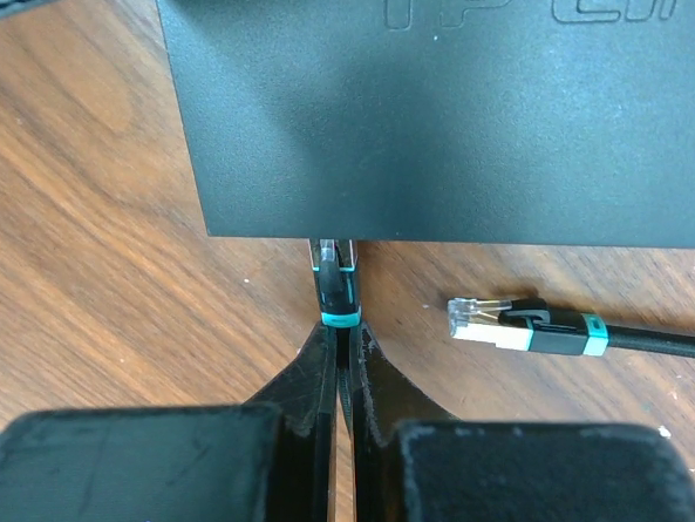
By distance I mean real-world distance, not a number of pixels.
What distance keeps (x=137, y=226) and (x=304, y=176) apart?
7.2cm

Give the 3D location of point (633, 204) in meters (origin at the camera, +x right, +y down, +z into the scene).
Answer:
(0.060, -0.012, 0.096)

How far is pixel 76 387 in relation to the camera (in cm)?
18.8

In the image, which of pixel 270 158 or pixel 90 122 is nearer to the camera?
pixel 270 158

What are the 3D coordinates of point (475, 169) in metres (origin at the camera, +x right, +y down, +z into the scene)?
(0.027, -0.019, 0.097)

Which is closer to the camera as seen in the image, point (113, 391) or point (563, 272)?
point (563, 272)

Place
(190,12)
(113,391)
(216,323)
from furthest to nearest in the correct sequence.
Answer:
(113,391) > (216,323) > (190,12)

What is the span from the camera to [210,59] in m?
0.091

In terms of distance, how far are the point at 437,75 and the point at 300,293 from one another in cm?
8.2

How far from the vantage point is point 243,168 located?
4.00 inches

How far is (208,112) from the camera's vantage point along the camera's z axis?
96mm

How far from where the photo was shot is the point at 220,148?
0.100m

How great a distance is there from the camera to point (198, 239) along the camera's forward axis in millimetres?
144

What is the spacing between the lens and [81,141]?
0.436ft

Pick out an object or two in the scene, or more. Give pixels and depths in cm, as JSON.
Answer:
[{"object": "loose plug", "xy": [470, 317], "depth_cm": 13.4}, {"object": "switch", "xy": [456, 108], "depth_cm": 9.1}]

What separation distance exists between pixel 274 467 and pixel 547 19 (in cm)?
8.5

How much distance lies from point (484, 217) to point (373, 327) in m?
0.062

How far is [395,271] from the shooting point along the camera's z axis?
5.48 inches
